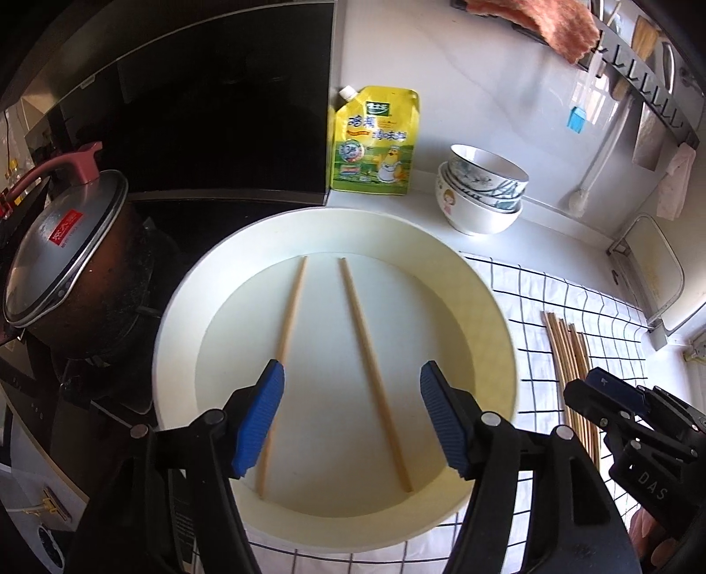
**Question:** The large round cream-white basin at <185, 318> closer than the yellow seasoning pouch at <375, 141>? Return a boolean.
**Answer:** true

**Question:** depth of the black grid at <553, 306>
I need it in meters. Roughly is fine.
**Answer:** I'd say 0.32 m.

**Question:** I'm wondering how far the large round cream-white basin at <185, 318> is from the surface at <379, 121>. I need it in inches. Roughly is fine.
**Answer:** About 14 in.

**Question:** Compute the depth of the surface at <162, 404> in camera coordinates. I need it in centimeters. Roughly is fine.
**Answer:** Depth: 15 cm.

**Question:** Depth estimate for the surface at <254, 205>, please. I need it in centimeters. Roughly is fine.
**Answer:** I'd say 38 cm.

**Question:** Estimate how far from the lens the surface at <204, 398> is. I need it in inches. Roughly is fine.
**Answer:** 8 in.

